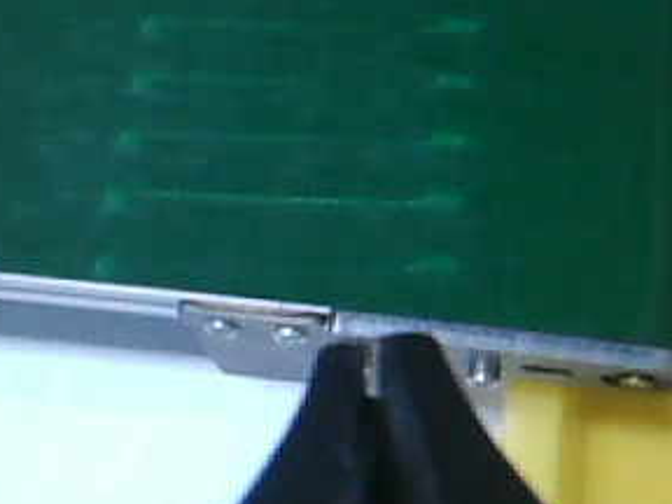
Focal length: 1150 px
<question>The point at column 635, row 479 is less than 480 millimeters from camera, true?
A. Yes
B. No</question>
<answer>A</answer>
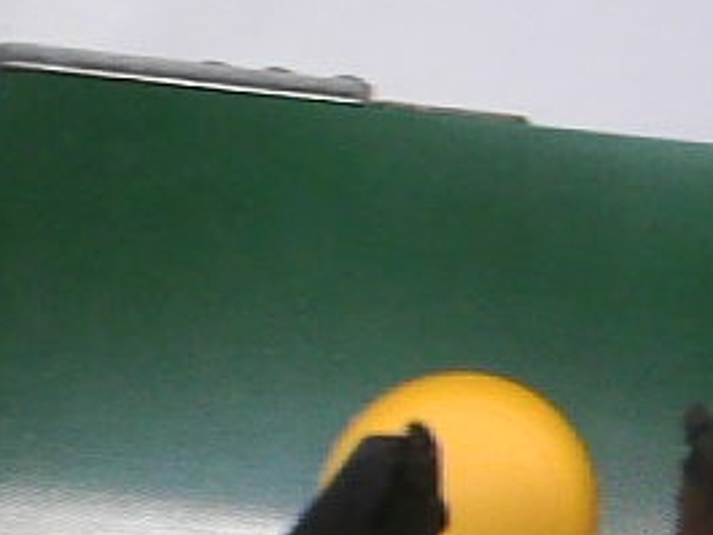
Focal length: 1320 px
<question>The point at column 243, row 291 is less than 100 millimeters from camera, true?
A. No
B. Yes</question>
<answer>A</answer>
